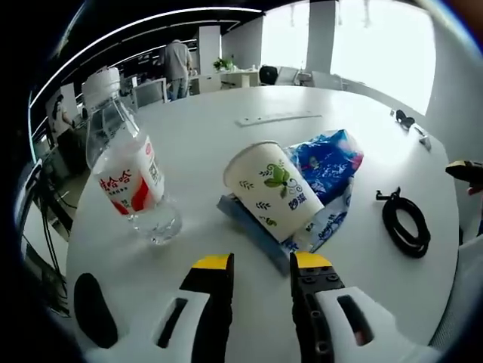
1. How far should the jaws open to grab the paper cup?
Width-wise, the paper cup comes in at 0.056 m.
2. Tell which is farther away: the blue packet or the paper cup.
Of the blue packet and the paper cup, the one with the larger depth is the blue packet.
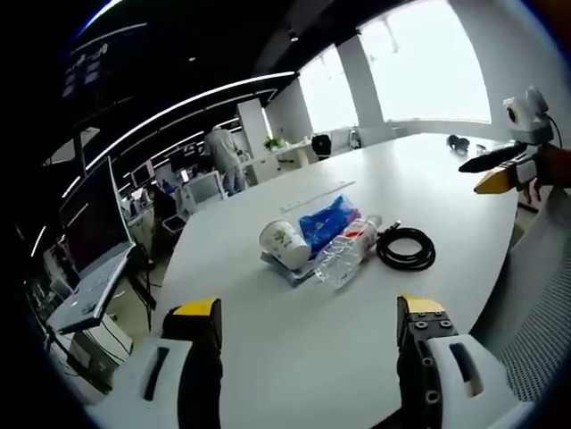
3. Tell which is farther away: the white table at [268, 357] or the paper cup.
Of the white table and the paper cup, the one with the larger depth is the paper cup.
